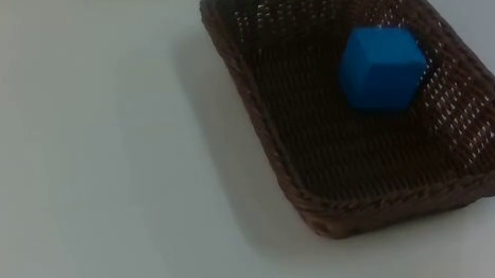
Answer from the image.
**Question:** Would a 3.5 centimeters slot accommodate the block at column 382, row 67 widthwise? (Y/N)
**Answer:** N

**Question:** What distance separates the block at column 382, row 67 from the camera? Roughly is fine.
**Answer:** About 53 centimeters

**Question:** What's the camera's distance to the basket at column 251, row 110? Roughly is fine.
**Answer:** About 50 centimeters

